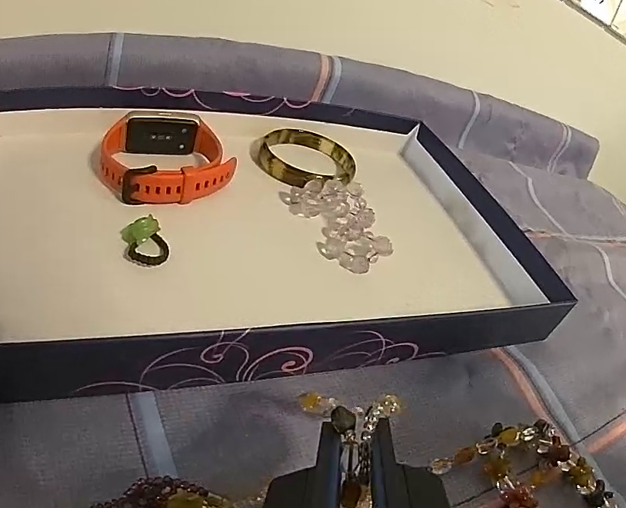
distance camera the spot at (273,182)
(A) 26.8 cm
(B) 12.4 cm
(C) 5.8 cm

A

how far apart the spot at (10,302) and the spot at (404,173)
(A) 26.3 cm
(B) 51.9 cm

A

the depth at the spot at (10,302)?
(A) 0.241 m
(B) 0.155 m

B

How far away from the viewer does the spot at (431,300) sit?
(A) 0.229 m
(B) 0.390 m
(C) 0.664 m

A

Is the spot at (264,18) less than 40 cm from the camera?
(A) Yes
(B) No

A

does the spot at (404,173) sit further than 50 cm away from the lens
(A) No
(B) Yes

A

